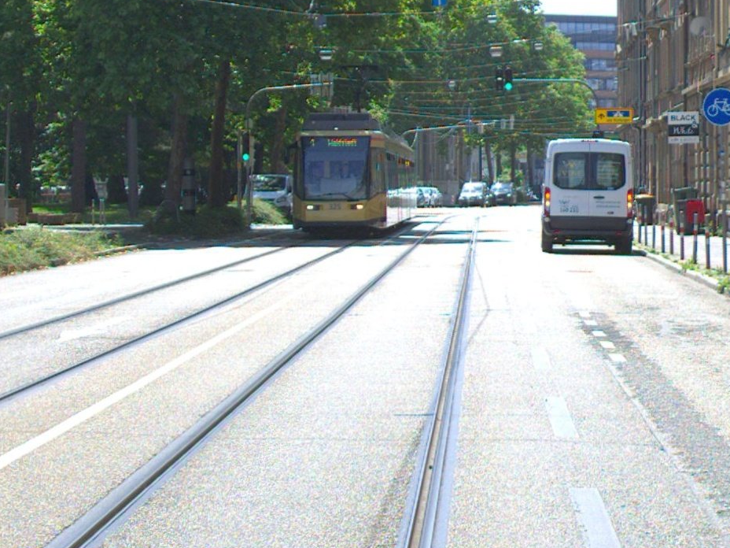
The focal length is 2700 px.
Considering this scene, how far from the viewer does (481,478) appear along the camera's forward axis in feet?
45.6

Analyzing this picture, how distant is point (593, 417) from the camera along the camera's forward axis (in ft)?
57.9

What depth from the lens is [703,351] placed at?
24938 mm

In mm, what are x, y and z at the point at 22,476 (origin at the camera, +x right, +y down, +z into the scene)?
(-1753, 1028, 13941)

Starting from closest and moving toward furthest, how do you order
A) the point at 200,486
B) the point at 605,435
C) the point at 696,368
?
1. the point at 200,486
2. the point at 605,435
3. the point at 696,368

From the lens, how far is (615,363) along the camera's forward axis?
23.3 meters

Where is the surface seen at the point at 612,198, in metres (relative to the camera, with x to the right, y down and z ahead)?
(5.44, -1.66, 59.05)

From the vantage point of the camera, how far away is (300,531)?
38.9 feet

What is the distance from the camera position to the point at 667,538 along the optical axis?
11.6 meters

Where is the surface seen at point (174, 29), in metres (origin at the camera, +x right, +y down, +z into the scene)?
(-4.96, -6.32, 70.37)

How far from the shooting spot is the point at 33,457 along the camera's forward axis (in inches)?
578

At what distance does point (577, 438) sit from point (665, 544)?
4.65 m

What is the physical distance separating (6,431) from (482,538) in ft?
18.2

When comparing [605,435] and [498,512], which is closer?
[498,512]

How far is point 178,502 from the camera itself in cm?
1301

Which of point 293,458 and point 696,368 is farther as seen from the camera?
point 696,368

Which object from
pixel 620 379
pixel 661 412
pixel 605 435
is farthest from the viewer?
pixel 620 379

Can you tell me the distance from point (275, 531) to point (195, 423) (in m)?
5.23

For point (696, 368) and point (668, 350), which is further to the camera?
point (668, 350)

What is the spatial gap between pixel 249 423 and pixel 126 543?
5836 mm

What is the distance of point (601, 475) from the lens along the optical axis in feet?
46.3

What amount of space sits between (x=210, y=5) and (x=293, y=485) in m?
58.8

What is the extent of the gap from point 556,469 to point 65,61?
6167 cm
